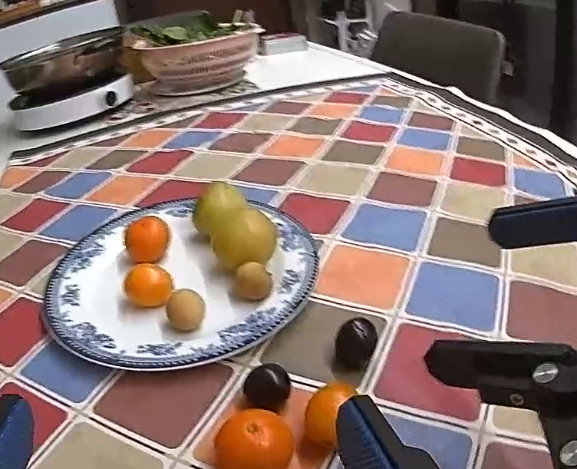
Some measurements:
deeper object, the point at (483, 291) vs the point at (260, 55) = The point at (260, 55)
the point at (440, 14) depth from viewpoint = 187.2 cm
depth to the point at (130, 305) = 33.6 cm
